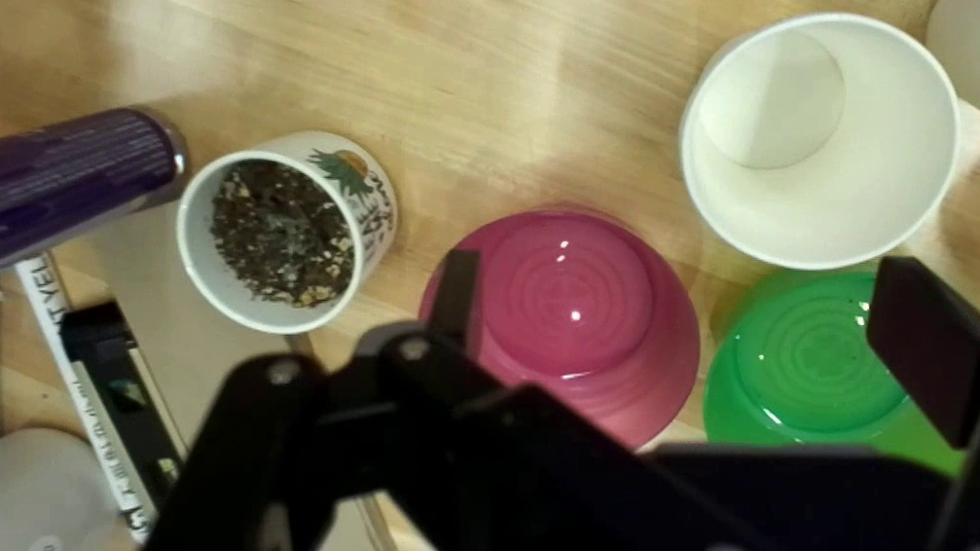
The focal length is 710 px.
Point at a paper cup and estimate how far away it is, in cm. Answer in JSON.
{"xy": [830, 142], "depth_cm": 28.8}
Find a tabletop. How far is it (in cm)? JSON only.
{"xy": [471, 26], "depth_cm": 31.5}
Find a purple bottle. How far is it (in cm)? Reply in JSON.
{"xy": [48, 182], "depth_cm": 28.2}
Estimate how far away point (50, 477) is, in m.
0.385
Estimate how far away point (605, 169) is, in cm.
32.2
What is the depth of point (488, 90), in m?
0.321
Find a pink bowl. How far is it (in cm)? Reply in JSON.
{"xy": [567, 303], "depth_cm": 34.0}
